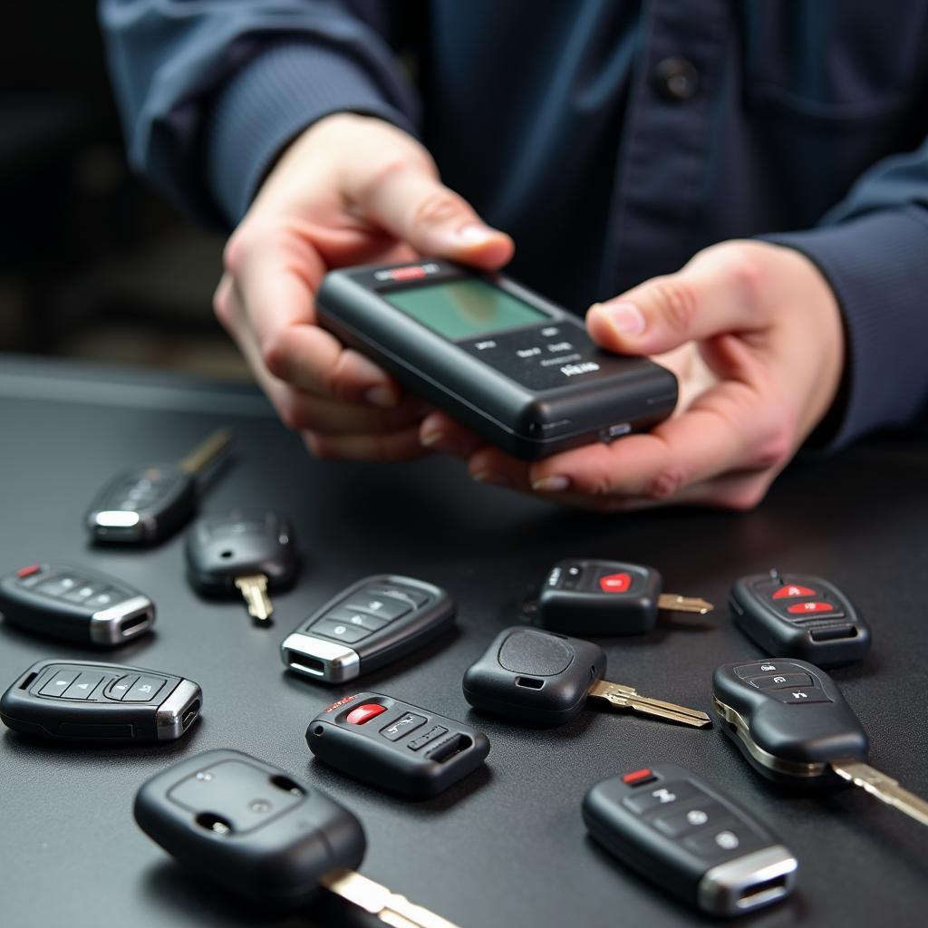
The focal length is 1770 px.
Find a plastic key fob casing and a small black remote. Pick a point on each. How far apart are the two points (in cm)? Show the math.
Plastic key fob casing: at (248, 826), depth ≈ 45.0 cm
Small black remote: at (689, 840), depth ≈ 44.9 cm
Gap across the image ≈ 11.2 cm
Depth gap = 45.0 - 44.9 = 0.1 cm
Total distance = √(gap across the image² + depth gap²) = √(11.2² + 0.1²) = 11.2 cm
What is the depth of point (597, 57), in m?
0.765
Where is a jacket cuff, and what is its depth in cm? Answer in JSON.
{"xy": [281, 113], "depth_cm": 73.8}
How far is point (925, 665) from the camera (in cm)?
53.8
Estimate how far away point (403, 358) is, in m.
0.600
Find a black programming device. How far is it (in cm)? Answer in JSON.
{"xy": [495, 356], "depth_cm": 58.6}
